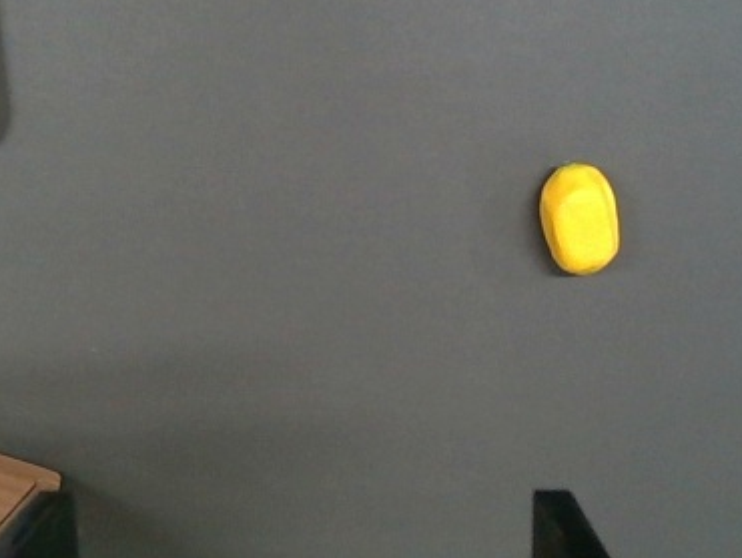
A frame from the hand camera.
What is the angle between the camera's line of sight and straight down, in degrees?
13

